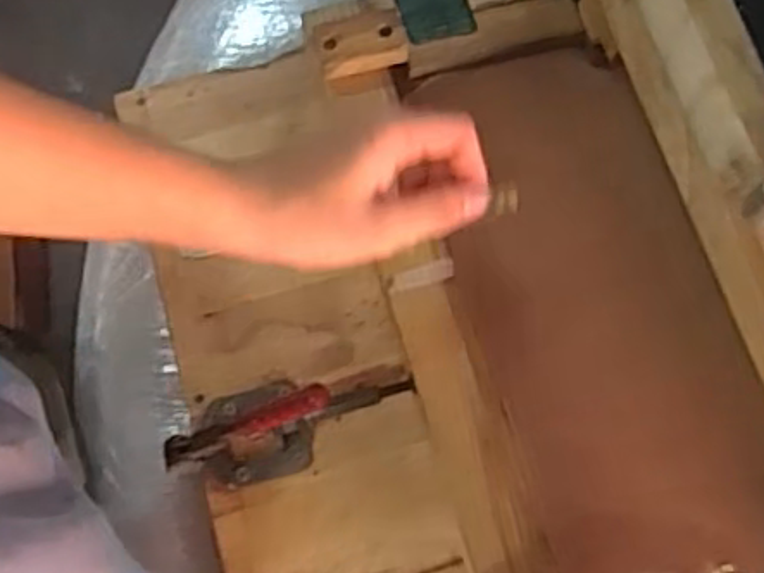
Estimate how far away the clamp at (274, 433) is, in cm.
56.4
